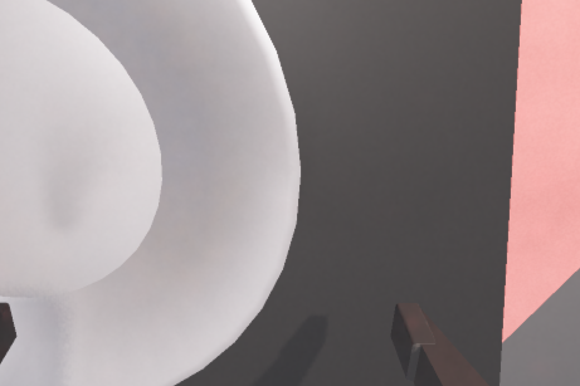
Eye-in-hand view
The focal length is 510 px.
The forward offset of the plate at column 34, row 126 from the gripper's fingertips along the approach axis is 1 inch.
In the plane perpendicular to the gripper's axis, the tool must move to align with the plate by 2 inches to the left and 2 inches up.
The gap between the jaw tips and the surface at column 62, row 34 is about 3 inches.
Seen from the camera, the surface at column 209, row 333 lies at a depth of 6 inches.
